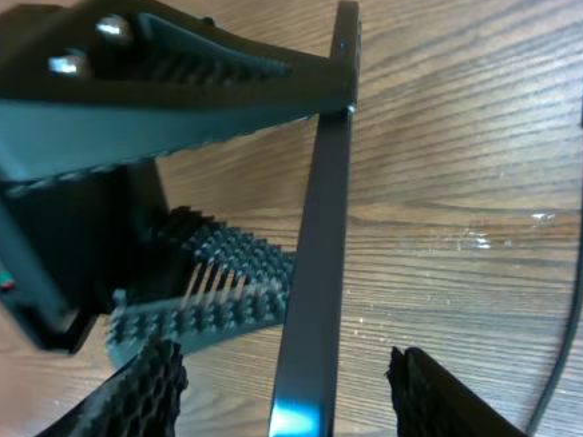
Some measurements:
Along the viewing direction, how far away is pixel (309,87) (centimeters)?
Roughly 9.6 cm.
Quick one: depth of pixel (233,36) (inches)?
Approximately 4.4 in.
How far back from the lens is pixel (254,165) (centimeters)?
I'd say 36.3 cm.
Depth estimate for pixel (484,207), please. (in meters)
The depth is 0.270 m.
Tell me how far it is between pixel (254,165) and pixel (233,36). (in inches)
Approximately 9.9 in.
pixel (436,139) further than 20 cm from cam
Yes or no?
yes
